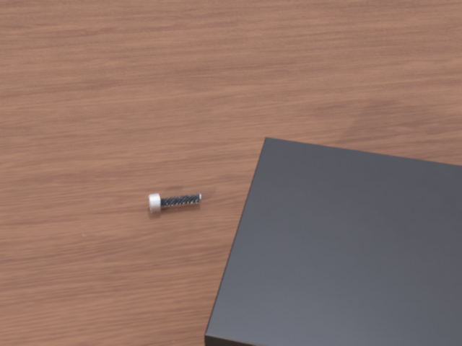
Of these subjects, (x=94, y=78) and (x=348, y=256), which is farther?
(x=94, y=78)

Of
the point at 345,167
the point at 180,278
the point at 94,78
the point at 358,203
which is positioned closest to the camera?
the point at 358,203

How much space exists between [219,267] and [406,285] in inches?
6.37

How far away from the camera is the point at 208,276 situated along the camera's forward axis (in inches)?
15.86

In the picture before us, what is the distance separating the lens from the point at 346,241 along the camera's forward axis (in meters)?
0.30

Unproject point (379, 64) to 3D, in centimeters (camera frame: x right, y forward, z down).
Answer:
(16.9, 64.7, -12.4)

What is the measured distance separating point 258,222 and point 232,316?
0.211ft

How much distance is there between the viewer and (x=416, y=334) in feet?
0.84

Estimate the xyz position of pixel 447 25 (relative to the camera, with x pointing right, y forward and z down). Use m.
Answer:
(0.280, 0.729, -0.190)

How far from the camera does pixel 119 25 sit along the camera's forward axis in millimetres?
713

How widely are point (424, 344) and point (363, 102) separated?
36.6 cm

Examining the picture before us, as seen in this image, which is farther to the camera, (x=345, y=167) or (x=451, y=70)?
(x=451, y=70)

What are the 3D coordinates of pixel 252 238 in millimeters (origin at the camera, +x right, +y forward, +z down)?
(11, 302, 35)

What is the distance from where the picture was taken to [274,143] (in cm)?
36.8

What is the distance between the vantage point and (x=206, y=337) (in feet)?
0.84

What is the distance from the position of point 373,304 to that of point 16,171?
1.117 ft

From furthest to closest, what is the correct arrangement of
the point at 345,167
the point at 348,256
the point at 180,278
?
1. the point at 180,278
2. the point at 345,167
3. the point at 348,256

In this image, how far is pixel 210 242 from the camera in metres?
0.43

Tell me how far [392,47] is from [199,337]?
45.9 cm

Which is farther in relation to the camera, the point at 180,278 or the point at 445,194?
the point at 180,278

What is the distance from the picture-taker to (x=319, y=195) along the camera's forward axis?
1.079 ft

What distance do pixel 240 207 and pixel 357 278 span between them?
187mm

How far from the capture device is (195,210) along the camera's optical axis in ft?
1.49
